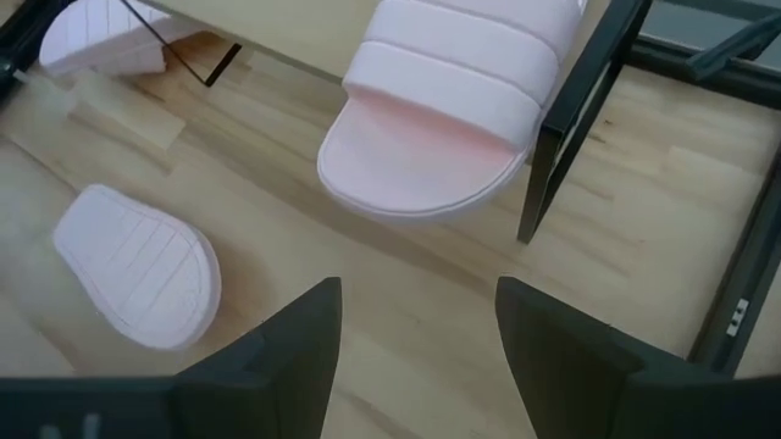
Nudge the pink slide seen at (427, 146) a little leftward in the picture: are the sole-up slide seen at (139, 257) and the pink slide seen at (427, 146) then closer together or further apart?
(1) closer together
(2) further apart
Answer: (1) closer together
To make the sole-up slide seen at (139, 257) bump the pink slide seen at (427, 146) by a sideways shove, should the shove go leftward or rightward, as the camera sees it?
(1) leftward
(2) rightward
Answer: (2) rightward
